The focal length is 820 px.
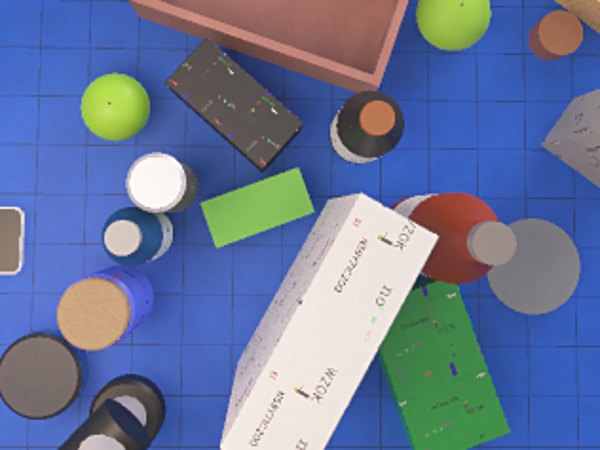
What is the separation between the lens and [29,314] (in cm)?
85.5

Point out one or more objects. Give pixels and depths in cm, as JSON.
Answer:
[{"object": "block", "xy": [257, 207], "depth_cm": 81.0}, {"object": "can", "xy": [40, 375], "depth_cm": 82.1}, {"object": "bottle", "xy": [137, 236], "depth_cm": 70.4}]

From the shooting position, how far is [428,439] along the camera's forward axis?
806 millimetres

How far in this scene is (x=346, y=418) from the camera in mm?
868

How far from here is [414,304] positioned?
0.80m

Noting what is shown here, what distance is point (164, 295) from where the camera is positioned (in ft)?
2.82

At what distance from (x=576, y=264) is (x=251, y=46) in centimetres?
40.9

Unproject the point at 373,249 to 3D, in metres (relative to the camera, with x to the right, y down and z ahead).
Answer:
(0.049, 0.016, 0.554)

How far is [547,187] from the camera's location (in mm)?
872

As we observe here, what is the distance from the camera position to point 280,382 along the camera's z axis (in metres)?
0.55

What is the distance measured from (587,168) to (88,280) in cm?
50.4

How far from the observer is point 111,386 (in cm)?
82.5

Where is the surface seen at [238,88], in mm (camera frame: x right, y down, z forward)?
(-60, -132, 781)
